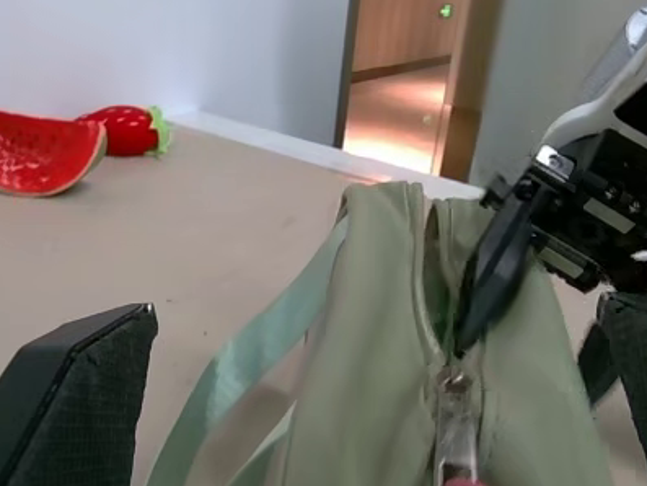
Along the viewing direction, how far away is pixel column 515, row 258?
210 mm
Say whether pixel column 618, row 247 is located less than 500 mm from the camera that shot this. Answer yes or no.
yes
How much distance lies between pixel column 383, row 224 and pixel column 515, row 258, point to point?
45 mm
Tell me if pixel column 110, row 149 is nearer to the camera than 520 mm. Answer yes or no.
no
Check which of pixel column 57, row 377 and pixel column 383, row 224 is farther from the camera.
pixel column 383, row 224
